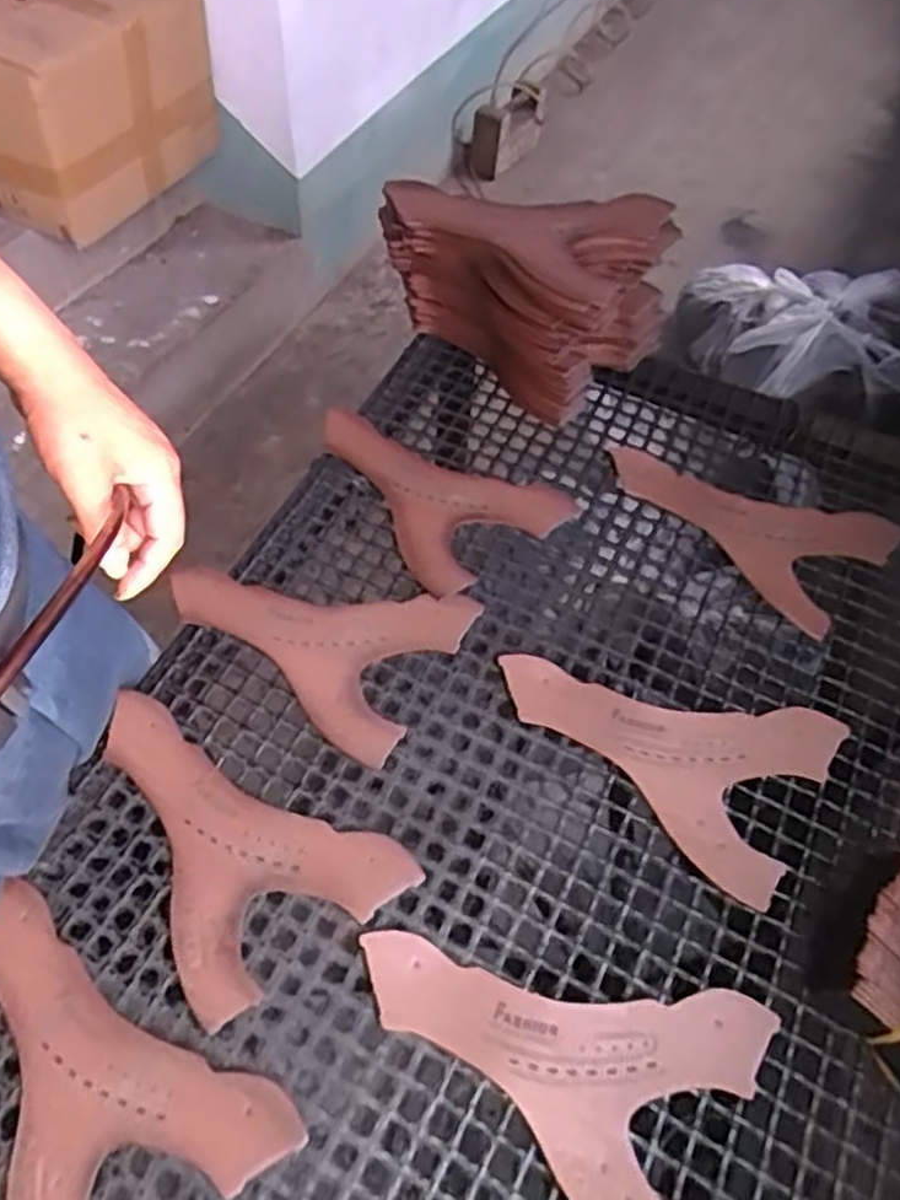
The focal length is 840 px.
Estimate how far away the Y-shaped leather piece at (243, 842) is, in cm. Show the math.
Opposite edges: (118, 698), (420, 881)
Physical size ≈ 22.0 cm
Apparent size = √((420 - 118)² + (881 - 698)²) = 353 px
Depth = focal length × physical size / apparent size = 840 × 22.0 / 353 = 52.4 cm
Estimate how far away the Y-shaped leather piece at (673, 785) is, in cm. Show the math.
Opposite edges: (500, 657), (767, 907)
Physical size ≈ 24.2 cm
Apparent size = √((767 - 500)² + (907 - 657)²) = 366 px
Depth = focal length × physical size / apparent size = 840 × 24.2 / 366 = 55.5 cm
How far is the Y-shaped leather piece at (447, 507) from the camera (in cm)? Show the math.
Opposite edges: (323, 423), (577, 517)
Physical size ≈ 22.0 cm
Apparent size = √((577 - 323)² + (517 - 423)²) = 271 px
Depth = focal length × physical size / apparent size = 840 × 22.0 / 271 = 68.2 cm
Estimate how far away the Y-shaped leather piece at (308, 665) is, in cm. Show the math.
Opposite edges: (169, 578), (405, 728)
Physical size ≈ 20.0 cm
Apparent size = √((405 - 169)² + (728 - 578)²) = 280 px
Depth = focal length × physical size / apparent size = 840 × 20.0 / 280 = 60.0 cm
